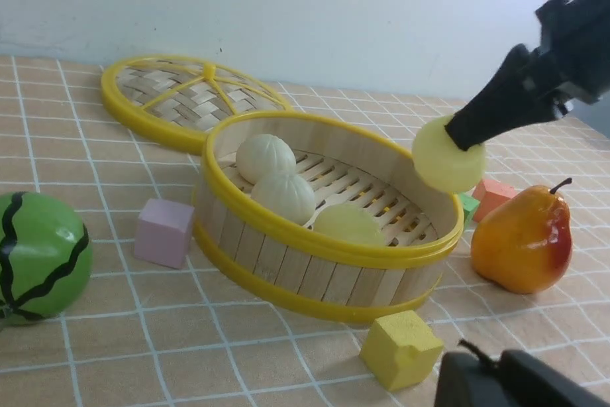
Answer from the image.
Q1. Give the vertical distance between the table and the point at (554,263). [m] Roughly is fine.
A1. 0.05

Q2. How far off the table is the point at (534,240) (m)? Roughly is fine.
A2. 0.06

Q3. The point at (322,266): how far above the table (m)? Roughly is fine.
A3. 0.04

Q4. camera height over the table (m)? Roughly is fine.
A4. 0.27

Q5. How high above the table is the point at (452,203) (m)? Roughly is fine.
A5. 0.06

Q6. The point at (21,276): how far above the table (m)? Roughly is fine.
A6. 0.05

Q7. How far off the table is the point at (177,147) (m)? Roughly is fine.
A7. 0.00

